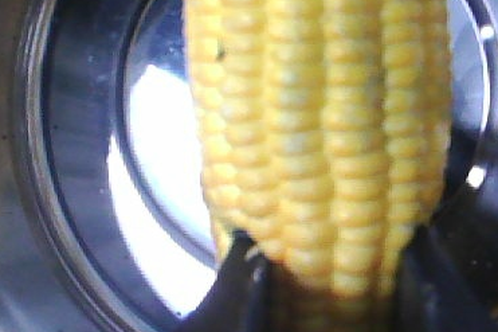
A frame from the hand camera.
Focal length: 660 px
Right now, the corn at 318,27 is 50 mm from the gripper tips.
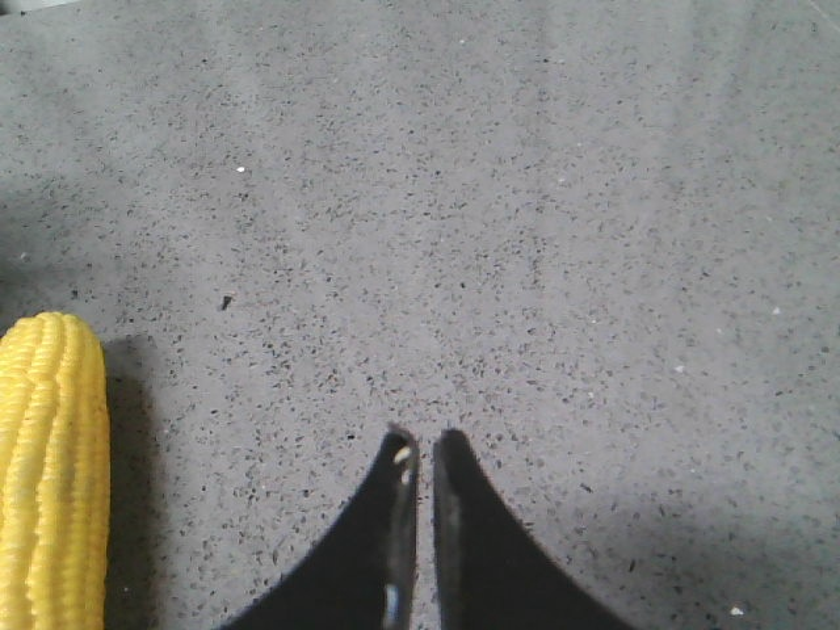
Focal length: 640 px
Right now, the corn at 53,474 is 149 mm from the gripper tips.
